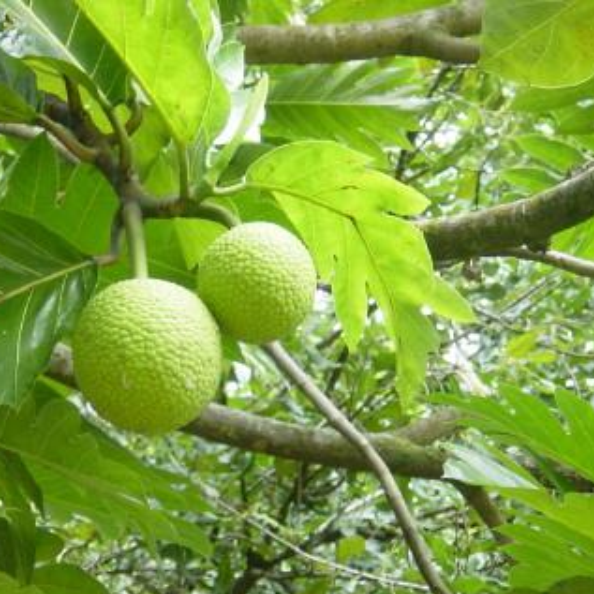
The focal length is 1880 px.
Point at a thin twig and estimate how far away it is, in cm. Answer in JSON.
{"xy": [415, 529], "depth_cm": 192.9}
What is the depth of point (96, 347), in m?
1.51
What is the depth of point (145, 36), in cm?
146.4
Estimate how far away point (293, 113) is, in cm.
215.9
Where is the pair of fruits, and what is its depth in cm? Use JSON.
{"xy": [184, 326], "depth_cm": 151.4}
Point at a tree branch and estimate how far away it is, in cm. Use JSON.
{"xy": [308, 437], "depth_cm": 215.4}
